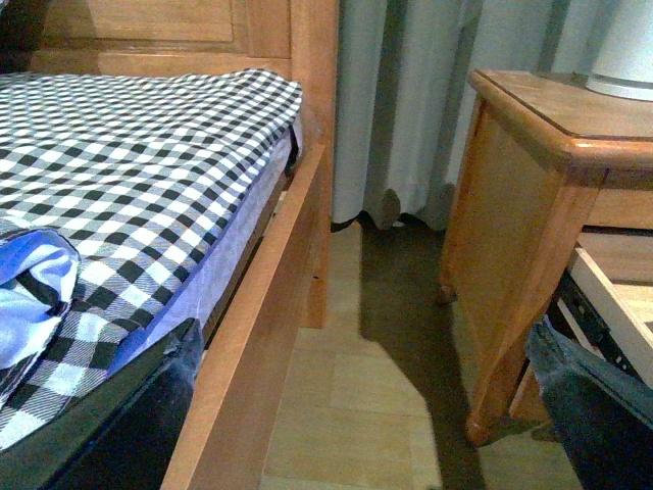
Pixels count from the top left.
Can the camera see the nightstand right now?
=> Yep.
How far off is pixel (x=39, y=129) from whoever took this picture? I need it in m.
=> That's 0.385 m.
Does this frame include the bed?
=> Yep.
Between pixel (x=375, y=395) and pixel (x=228, y=352), how far is it? I need it in m.
=> ~0.516 m
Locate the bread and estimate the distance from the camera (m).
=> I can't see the bread here.
